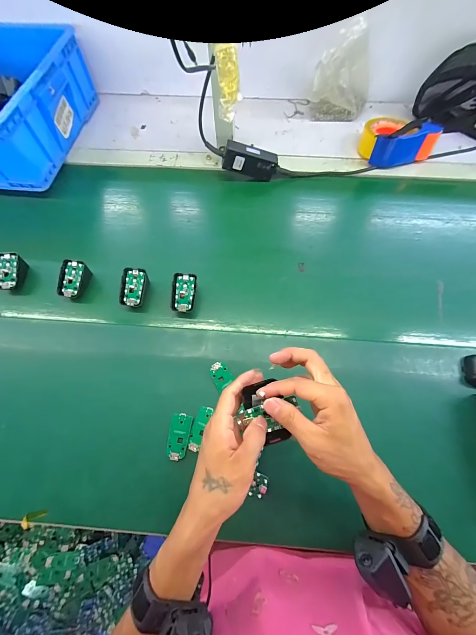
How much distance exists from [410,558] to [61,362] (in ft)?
1.763

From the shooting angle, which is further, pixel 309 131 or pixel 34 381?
pixel 309 131

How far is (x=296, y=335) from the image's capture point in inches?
18.13

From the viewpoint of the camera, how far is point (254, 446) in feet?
0.839

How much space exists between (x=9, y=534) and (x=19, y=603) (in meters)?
0.139

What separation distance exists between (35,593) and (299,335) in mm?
785

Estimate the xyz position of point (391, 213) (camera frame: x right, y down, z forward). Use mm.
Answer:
(343, -232, 588)

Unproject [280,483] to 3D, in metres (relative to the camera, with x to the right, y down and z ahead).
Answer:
(0.061, 0.237, 0.376)

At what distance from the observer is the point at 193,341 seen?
1.499ft

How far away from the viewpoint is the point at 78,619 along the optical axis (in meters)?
0.582

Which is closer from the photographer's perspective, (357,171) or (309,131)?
(357,171)

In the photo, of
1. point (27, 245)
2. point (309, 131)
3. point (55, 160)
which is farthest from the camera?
point (27, 245)

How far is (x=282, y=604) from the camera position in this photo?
0.271 m

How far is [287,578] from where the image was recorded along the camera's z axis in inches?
12.33

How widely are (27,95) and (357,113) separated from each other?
74.4cm

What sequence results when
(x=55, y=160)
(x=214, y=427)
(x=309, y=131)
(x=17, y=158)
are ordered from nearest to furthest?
(x=214, y=427) < (x=17, y=158) < (x=55, y=160) < (x=309, y=131)

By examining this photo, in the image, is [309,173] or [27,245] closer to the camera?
[309,173]

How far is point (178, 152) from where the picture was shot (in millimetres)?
644

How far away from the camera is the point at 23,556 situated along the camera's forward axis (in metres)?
0.597

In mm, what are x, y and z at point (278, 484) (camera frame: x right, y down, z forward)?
(58, 238, 376)

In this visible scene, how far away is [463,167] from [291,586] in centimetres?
85.7

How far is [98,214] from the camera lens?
0.831 m

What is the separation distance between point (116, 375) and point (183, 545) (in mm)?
288
